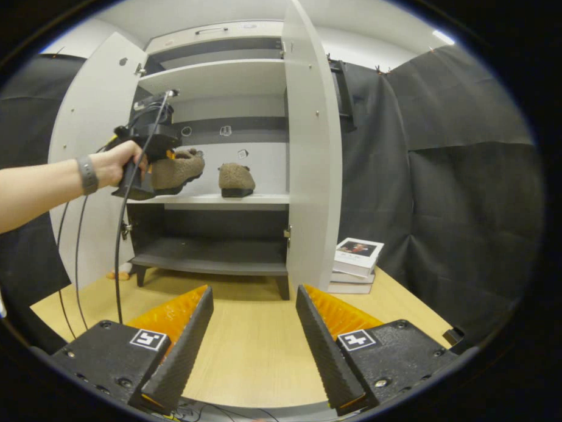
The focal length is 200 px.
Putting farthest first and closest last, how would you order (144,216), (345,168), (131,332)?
(345,168)
(144,216)
(131,332)

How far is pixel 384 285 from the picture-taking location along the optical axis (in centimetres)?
54.7

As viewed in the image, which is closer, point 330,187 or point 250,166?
point 330,187

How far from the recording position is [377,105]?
0.93m

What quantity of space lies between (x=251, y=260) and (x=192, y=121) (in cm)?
63.4

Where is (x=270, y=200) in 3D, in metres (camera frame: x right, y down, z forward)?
(-0.024, -0.027, 0.439)

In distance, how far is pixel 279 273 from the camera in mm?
452

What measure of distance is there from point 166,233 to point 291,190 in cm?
56.8

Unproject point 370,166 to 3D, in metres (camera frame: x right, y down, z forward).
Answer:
(0.509, -0.280, 0.991)

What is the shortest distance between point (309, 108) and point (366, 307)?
21.50 inches

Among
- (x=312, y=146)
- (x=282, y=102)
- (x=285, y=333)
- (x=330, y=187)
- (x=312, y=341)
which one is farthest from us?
(x=282, y=102)

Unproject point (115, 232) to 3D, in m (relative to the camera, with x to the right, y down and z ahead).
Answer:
(-0.428, 0.063, 0.372)

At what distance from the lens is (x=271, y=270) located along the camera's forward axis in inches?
17.96

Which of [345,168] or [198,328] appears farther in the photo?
[345,168]

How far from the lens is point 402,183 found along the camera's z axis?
3.242ft

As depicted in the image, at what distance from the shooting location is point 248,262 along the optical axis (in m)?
0.50

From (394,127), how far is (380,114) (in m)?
0.12

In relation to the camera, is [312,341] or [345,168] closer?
[312,341]

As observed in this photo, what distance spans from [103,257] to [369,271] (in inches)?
28.45

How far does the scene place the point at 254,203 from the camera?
2.337ft

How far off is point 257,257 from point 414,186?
1.00 m

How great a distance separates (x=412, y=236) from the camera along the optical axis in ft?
3.27

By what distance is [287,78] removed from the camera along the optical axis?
405 millimetres
